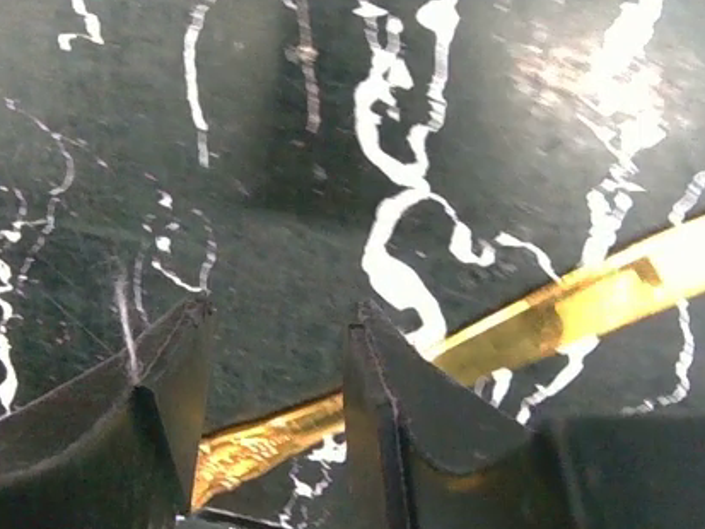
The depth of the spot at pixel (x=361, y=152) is 179 mm.
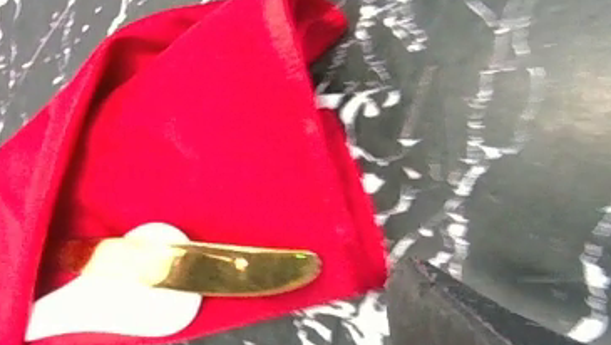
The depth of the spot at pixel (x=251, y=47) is 237 mm.
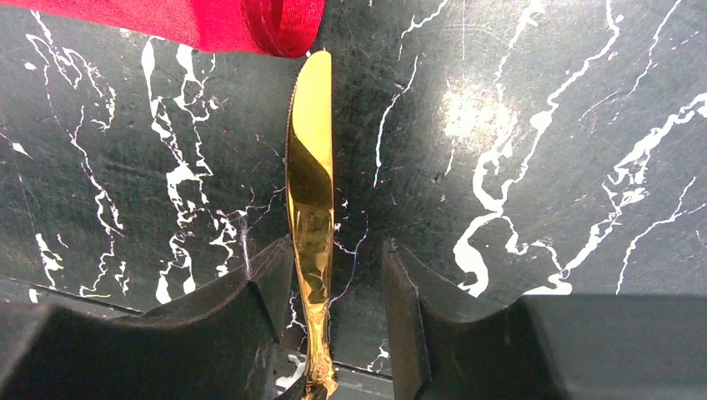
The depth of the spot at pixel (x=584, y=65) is 120 mm.
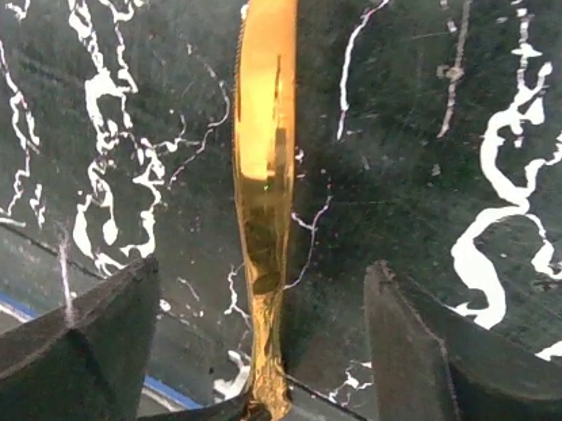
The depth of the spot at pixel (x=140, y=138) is 208 mm.
